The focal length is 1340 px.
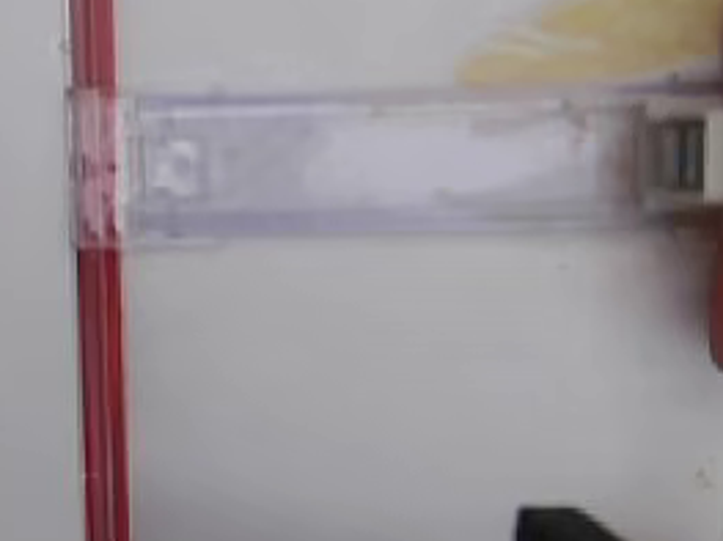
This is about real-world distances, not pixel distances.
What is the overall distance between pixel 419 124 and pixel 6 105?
0.322 ft

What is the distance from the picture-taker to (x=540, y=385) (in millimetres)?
332

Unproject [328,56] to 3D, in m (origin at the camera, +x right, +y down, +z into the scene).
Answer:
(-0.008, -0.050, 0.320)

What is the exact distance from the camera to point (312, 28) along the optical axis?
319mm

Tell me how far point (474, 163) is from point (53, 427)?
0.394 ft

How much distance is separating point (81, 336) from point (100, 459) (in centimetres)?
3.1

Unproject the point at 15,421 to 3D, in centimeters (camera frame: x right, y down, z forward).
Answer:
(-8.5, 3.7, 32.3)

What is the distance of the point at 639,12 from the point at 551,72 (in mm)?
24

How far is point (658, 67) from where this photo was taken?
0.326 metres

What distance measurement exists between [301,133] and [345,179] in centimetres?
1.5

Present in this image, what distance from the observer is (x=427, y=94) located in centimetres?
32.3

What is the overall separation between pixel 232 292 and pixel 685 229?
0.108 meters

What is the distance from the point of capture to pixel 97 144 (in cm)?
31.7

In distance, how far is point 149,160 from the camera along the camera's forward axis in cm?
31.9

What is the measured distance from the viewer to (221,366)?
32.5 cm

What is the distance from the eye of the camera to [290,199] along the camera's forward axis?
0.322m

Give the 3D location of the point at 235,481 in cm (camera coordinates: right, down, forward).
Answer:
(-3.1, 5.2, 32.9)

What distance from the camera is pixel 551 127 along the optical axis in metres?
0.326
